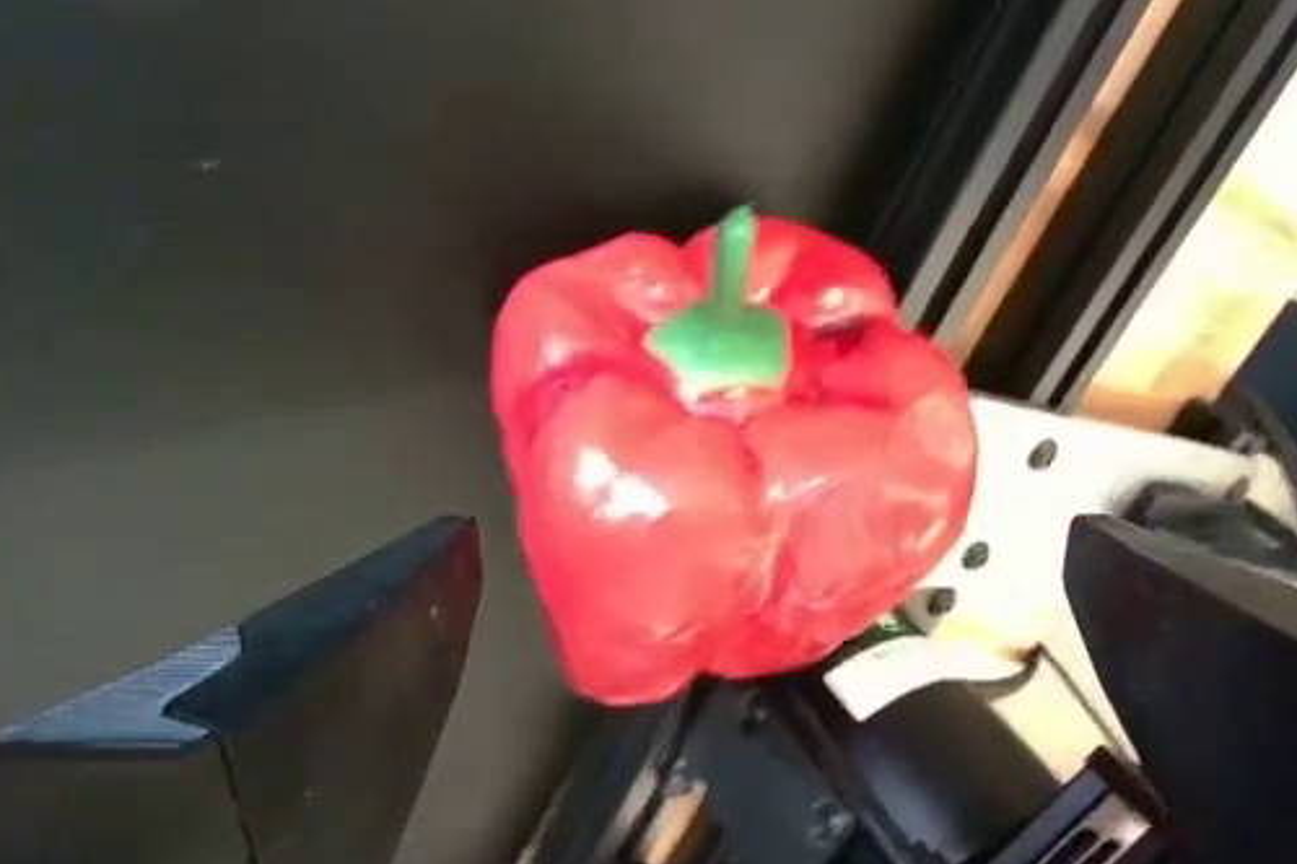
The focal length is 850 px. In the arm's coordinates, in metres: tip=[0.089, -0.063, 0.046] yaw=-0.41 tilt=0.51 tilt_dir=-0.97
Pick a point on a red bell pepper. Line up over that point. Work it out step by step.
Red bell pepper: pixel (730, 483)
Spot straight below the gripper: (642, 357)
Gap right in the picture ≈ -0.008 m, after correcting for the viewing angle (in raw pixels, the point is right of the landing spot)
Gap up in the picture ≈ 0.013 m, after correcting for the viewing angle (in raw pixels, the point is below the landing spot)
Picture right, in the arm's axes = (cos(yaw), sin(yaw)) = (cos(-0.41), sin(-0.41)) = (0.917, -0.399)
Picture up, in the arm's axes = (-sin(yaw), cos(yaw)) = (0.399, 0.917)
Move = gap right × picture right + gap up × picture up = -0.008 × (0.917, -0.399) + 0.013 × (0.399, 0.917) = (-0.002, 0.015) m
Target = tip + move = (0.089, -0.063) + (-0.002, 0.015) = (0.087, -0.048) m
Distance to move = √((-0.002)² + 0.015²) = 0.015 m
Already lined up (within 0.02 m)? 0.015 < 0.02, so yes
